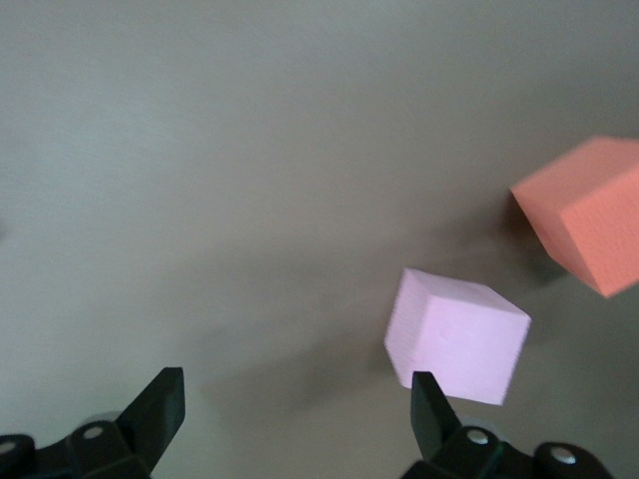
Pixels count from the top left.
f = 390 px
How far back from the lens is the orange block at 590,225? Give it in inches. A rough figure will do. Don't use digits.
eight inches
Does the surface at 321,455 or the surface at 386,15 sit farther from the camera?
the surface at 321,455
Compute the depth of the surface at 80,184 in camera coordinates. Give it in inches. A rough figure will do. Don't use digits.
eleven inches
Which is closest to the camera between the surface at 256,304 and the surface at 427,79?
the surface at 427,79
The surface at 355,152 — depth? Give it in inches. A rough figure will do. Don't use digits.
ten inches
